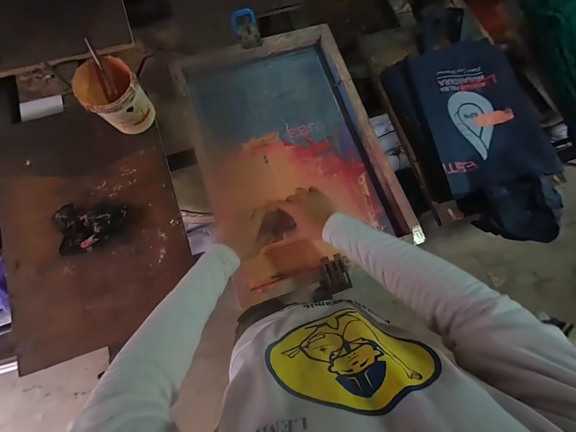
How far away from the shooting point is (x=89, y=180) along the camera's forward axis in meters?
0.629

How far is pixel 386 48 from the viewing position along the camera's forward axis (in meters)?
0.760

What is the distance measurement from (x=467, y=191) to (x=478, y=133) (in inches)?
6.53

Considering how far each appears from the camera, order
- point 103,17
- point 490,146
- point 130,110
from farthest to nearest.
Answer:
1. point 103,17
2. point 490,146
3. point 130,110

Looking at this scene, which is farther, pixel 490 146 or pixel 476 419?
pixel 490 146

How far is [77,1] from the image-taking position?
0.869m

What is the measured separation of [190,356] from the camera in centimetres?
35.9

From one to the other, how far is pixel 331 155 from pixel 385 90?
0.857ft

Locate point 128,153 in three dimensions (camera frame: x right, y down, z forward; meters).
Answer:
(-0.406, -0.161, 0.639)

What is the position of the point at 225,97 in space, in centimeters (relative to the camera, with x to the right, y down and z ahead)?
(-17.2, -32.3, 68.3)

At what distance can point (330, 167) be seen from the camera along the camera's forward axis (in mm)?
662

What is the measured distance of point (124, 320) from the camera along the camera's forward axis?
0.540m

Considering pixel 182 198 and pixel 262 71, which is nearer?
pixel 262 71

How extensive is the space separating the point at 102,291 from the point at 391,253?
1.942 ft

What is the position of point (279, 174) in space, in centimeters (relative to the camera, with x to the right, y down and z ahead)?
(-2.2, -11.0, 65.7)

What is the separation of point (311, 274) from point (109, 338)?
0.454m

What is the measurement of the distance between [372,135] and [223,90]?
0.421 meters

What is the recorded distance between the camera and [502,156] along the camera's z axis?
65.6cm

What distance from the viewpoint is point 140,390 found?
0.277 meters

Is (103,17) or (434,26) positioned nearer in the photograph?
(434,26)

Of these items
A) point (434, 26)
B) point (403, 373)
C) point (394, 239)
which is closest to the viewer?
point (403, 373)

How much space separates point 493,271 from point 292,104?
1.740m

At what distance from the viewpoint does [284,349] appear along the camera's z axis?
1.146 ft
